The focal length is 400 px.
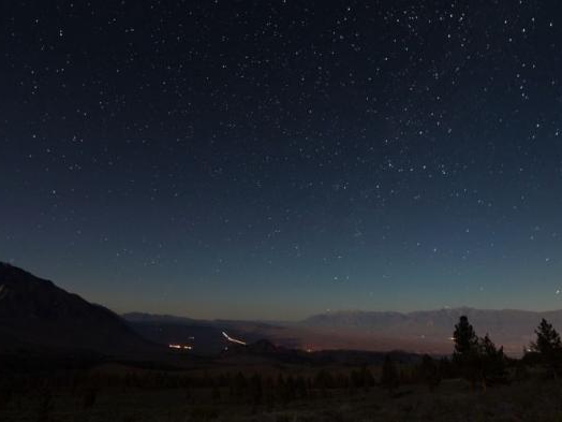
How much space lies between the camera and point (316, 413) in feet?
75.4

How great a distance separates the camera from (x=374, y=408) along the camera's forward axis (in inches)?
1026

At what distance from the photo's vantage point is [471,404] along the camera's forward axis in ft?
66.3

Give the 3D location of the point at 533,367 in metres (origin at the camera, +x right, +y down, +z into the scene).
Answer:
(37.32, 23.13, 60.02)

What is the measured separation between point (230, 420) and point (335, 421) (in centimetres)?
884

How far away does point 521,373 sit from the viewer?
49.7 m

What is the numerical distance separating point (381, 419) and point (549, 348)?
35.6 meters

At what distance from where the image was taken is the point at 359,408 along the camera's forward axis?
1089 inches

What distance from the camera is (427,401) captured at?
25.4 m

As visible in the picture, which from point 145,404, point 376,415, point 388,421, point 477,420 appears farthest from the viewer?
point 145,404

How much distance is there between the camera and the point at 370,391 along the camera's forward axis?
262 ft

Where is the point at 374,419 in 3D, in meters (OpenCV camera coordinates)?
(4.41, 9.78, 18.92)

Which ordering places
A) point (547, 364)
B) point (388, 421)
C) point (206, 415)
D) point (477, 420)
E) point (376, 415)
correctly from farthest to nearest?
point (547, 364)
point (206, 415)
point (376, 415)
point (388, 421)
point (477, 420)

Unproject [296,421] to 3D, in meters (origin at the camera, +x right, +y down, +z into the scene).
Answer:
(0.70, 9.62, 18.33)

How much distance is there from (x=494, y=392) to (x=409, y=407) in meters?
9.53

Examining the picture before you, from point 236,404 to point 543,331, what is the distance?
5473 centimetres

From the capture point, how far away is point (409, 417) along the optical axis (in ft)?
62.1

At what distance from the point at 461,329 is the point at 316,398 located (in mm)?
33757

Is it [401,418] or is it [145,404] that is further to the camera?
[145,404]

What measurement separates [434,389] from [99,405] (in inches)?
2337

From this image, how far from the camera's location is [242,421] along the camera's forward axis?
2215 centimetres

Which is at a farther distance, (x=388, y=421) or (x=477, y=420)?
(x=388, y=421)

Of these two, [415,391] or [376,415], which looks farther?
[415,391]
